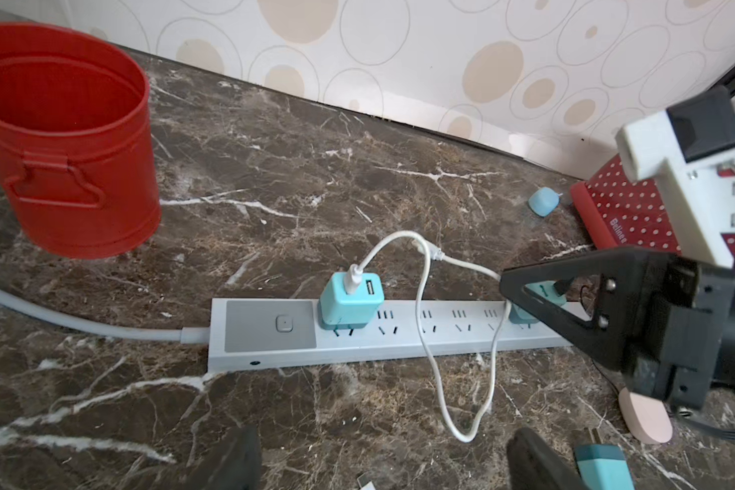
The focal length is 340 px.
fingertip-to-teal charger located at <346, 311> lateral offset (mm) = left 25
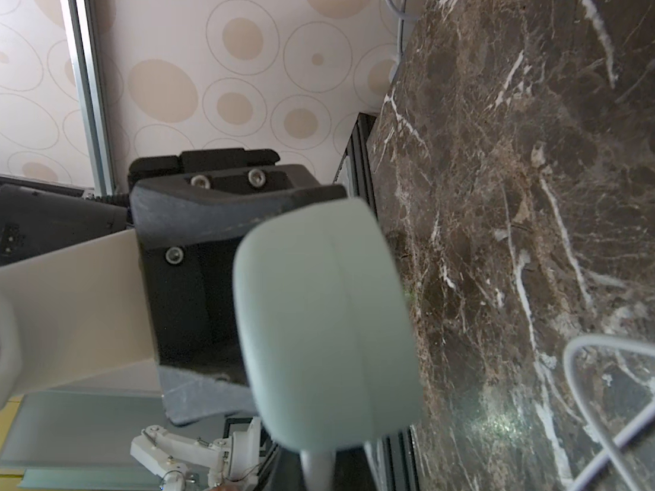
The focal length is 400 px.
fingertip-to-marble located at <614, 184> lateral offset (mm) = right 148
